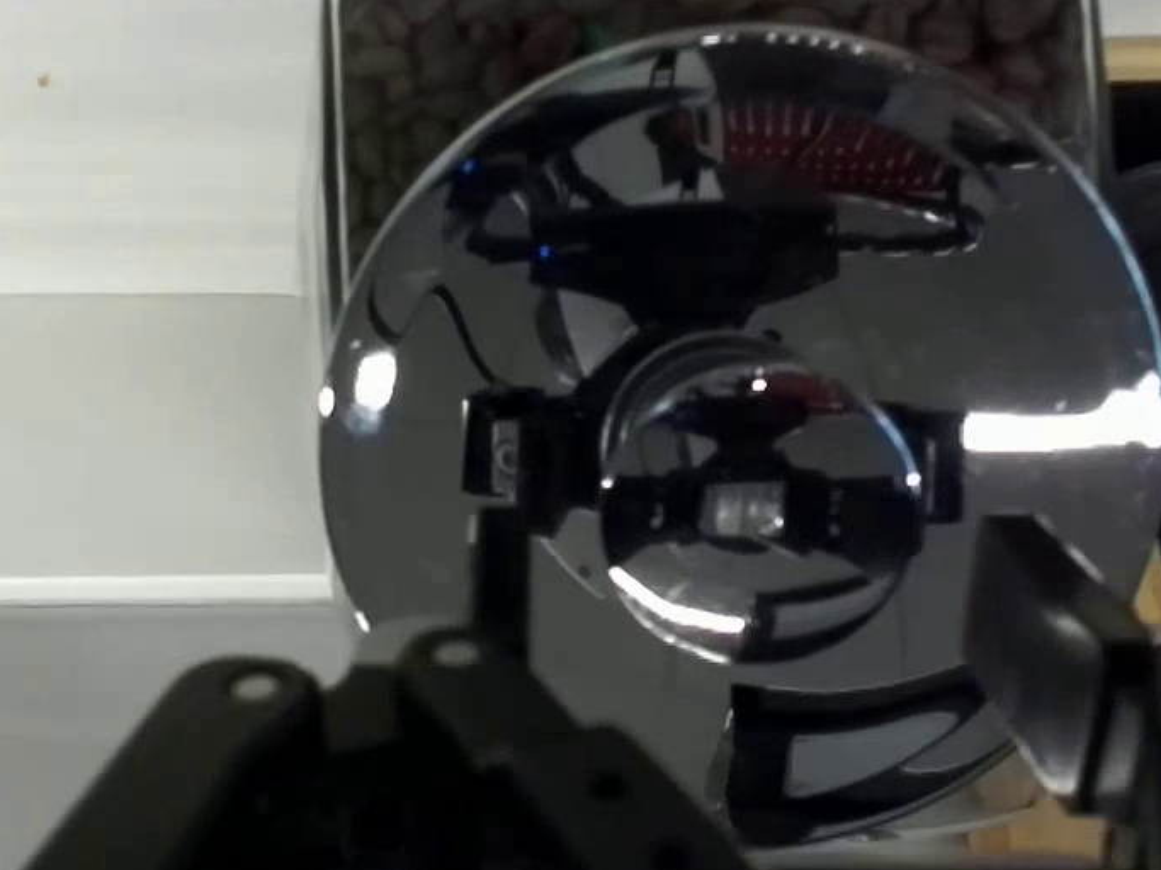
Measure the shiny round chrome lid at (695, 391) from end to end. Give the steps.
Real size ~ 12.2 cm
Edges: (322, 489), (1137, 275)
Size in the image = sqrt((1137 - 322)**2 + (489 - 275)**2) = 843 px
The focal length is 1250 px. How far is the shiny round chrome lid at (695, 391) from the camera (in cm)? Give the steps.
Depth = focal length * real size / size in the image = 1250 * 12.2 / 843 = 18.1 cm
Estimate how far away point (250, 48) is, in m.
0.323
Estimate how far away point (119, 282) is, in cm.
41.6
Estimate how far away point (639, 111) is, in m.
0.178
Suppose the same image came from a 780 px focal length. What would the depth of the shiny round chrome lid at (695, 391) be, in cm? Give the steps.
Depth = focal length * real size / size in the image = 780 * 12.2 / 843 = 11.3 cm
